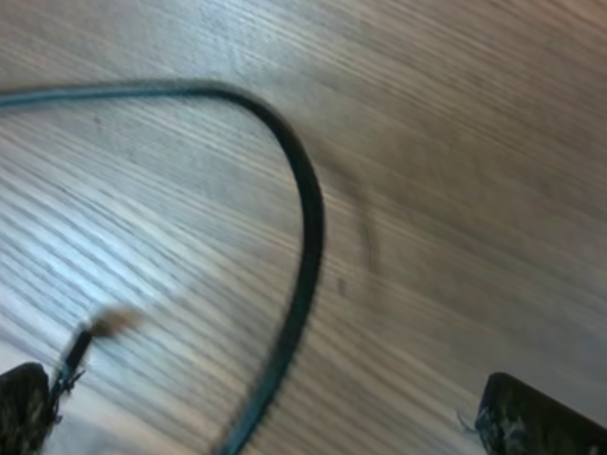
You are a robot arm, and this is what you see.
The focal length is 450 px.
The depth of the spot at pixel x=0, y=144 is 0.176 m.
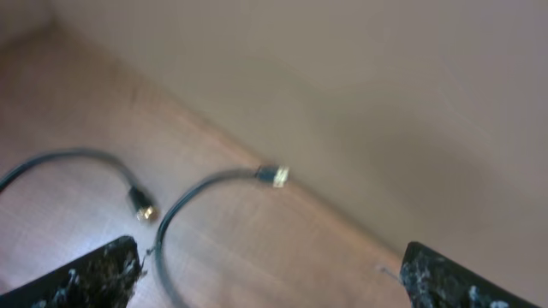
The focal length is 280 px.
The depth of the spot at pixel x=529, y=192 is 0.166 m.
